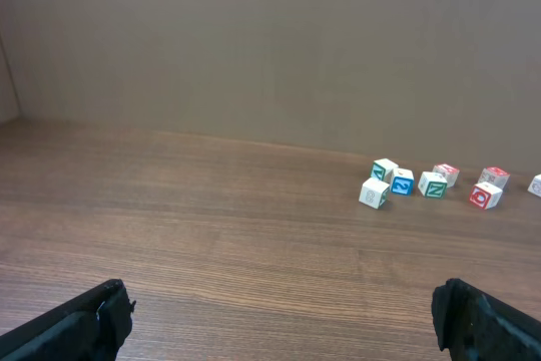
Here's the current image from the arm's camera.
Query: Going 16 cm along the direction the fingers point: short of the pale cube located at (374, 191) still? Write 1 for yes and 0 for no.
Result: 1
Query: How far across, left or right, is the pale cube located at (374, 191) from the jaws in cm?
Result: 12.1 cm to the right.
